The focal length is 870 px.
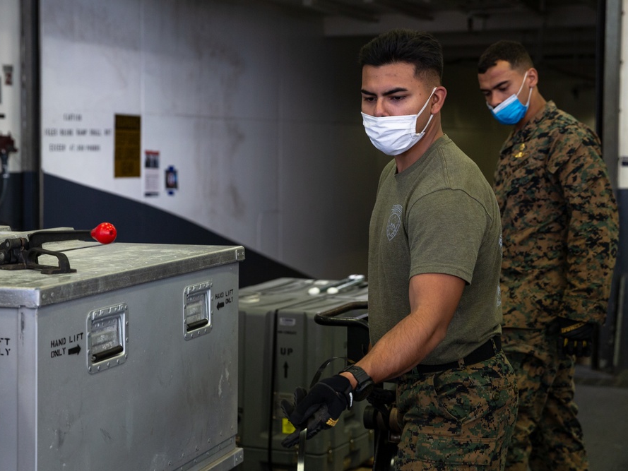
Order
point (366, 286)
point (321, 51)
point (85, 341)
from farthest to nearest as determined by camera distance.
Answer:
1. point (321, 51)
2. point (366, 286)
3. point (85, 341)

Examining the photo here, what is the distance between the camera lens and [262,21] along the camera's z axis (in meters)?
7.41

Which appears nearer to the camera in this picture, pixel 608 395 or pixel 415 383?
pixel 415 383

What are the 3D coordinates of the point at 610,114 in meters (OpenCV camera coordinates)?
(1.92, -0.79, 5.61)

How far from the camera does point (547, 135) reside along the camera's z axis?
317 centimetres

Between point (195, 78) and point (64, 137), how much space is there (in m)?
1.51

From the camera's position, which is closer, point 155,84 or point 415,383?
point 415,383

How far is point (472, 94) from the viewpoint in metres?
8.95

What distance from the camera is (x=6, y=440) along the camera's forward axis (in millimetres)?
1643

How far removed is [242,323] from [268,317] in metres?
0.12

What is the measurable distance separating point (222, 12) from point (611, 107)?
3.05 metres

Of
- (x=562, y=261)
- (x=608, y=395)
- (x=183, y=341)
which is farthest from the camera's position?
(x=608, y=395)

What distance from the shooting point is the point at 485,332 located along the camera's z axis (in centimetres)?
198

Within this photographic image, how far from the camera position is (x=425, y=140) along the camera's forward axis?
201 centimetres

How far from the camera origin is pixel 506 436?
2064 mm

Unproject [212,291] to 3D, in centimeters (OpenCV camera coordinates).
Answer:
(-25, 14, 219)

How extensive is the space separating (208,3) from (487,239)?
205 inches

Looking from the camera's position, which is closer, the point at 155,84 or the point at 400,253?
the point at 400,253

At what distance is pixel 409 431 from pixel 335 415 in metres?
0.45

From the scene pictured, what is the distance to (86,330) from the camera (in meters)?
1.73

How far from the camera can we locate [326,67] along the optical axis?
8.41 m

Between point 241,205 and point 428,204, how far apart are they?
544 centimetres

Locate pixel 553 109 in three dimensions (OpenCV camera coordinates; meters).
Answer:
(0.90, -0.48, 3.27)
